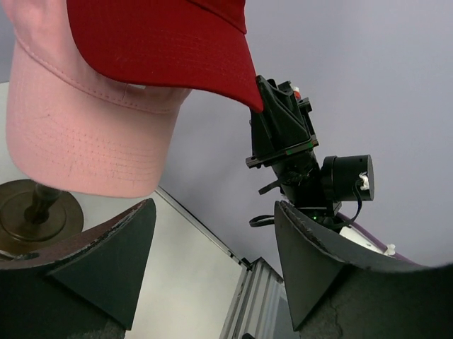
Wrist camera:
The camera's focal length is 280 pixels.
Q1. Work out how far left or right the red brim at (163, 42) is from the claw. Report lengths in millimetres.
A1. From here, 41 mm to the left.

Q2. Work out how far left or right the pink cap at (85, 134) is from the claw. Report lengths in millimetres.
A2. From here, 103 mm to the left.

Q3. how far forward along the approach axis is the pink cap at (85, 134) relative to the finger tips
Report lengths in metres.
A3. About 0.074 m along the axis.

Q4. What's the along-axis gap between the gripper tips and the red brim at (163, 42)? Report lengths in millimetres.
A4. Estimated 115 mm.

